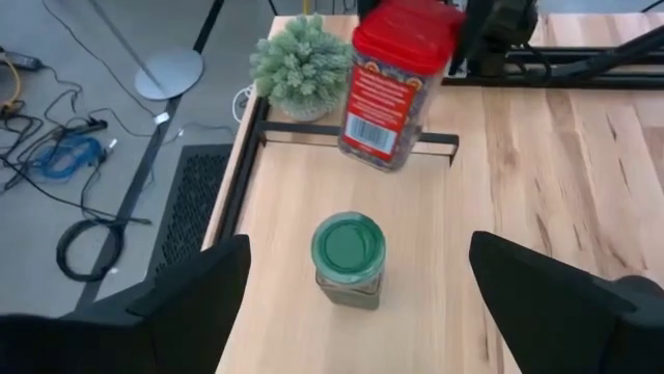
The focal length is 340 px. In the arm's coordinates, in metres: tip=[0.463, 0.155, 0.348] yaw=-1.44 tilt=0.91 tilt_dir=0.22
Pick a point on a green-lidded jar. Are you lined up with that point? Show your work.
Green-lidded jar: at (349, 239)
Going straight down, the gripper lands at: (375, 338)
Error right in the image: about -0.011 m
Error up in the image: about 0.040 m
Image right, in the arm's axes = (cos(yaw), sin(yaw)) = (cos(-1.44), sin(-1.44)) = (0.130, -0.991)
Image up, in the arm's axes = (-sin(yaw), cos(yaw)) = (0.991, 0.130)
Move = error right * image right + error up * image up = -0.011 * (0.130, -0.991) + 0.040 * (0.991, 0.130) = (0.038, 0.016) m
New position = tip + move = (0.463, 0.155) + (0.038, 0.016) = (0.501, 0.171) m
Distance to move = sqrt(0.038^2 + 0.016^2) = 0.041 m
Lined up (within 0.02 m)? 0.041 >= 0.02, so no
